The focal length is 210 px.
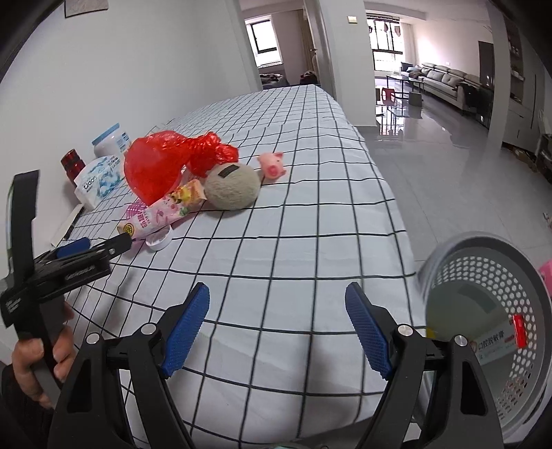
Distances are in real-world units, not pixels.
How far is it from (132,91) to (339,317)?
1178mm

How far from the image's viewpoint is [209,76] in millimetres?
1373

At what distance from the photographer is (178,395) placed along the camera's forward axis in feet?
0.395

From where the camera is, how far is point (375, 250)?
6.98 inches

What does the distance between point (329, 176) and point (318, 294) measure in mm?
165

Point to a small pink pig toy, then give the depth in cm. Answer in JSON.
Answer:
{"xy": [273, 165], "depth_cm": 26.3}

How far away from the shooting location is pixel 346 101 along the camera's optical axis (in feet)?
5.887

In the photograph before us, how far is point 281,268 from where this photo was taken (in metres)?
0.188

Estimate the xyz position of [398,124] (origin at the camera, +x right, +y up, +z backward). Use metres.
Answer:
(1.523, 1.398, -2.080)

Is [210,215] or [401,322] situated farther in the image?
[210,215]

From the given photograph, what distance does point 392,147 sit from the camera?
1696 millimetres

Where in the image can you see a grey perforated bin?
(490, 332)

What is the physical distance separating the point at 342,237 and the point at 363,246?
23mm

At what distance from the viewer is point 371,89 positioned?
5.338ft

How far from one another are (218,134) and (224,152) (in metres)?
0.292

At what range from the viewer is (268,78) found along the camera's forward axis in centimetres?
324.9

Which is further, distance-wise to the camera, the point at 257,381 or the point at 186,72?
the point at 186,72

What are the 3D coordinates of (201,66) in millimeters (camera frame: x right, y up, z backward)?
(-612, 1371, -1234)

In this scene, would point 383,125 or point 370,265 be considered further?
point 383,125
